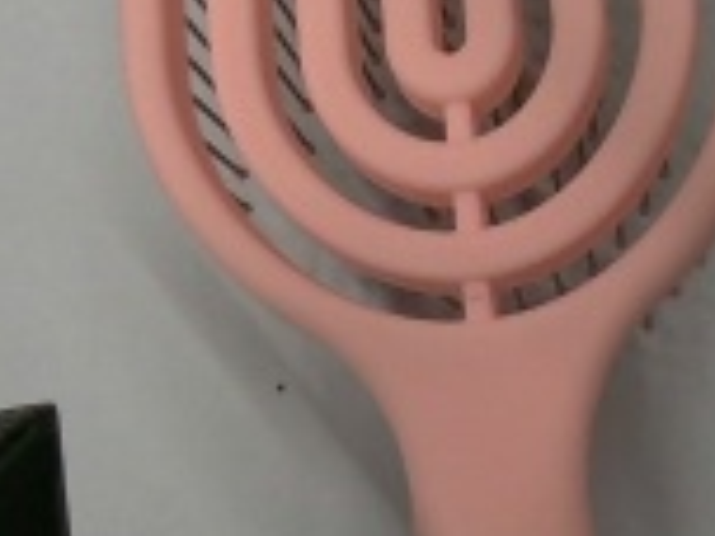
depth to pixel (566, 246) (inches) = 4.2
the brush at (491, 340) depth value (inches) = 4.3
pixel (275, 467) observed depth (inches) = 5.4
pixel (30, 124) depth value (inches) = 6.2
